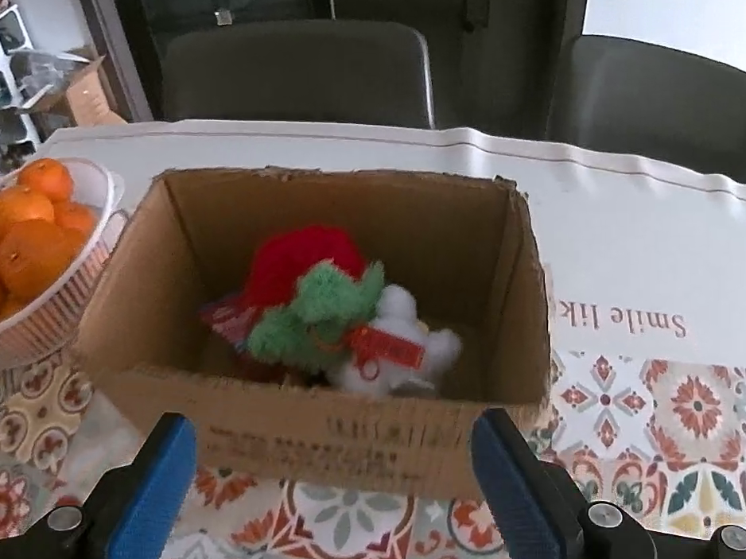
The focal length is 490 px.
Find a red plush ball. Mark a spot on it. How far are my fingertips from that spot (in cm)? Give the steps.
Where the fingertips would meet: pixel (336, 425), depth: about 12.9 cm
Red plush ball: pixel (301, 251), depth: about 27.3 cm
Forward = object depth - fingertip depth = 27.3 - 12.9 = 14.4 cm
Right of the fingertips: about -1.8 cm
Down from the fingertips: about -5.8 cm
Total distance = sqrt(forward^2 + right^2 + down^2) = sqrt(14.4^2 + (-1.8)^2 + (-5.8)^2) = 15.6 cm
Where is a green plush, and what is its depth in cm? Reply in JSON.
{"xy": [324, 306], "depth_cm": 25.3}
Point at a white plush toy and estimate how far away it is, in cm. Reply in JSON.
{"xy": [404, 346], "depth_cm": 26.4}
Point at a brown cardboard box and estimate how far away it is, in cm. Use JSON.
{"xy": [324, 441], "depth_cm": 23.8}
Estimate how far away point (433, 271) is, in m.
0.335
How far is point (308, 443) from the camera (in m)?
0.244
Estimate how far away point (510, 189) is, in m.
0.273
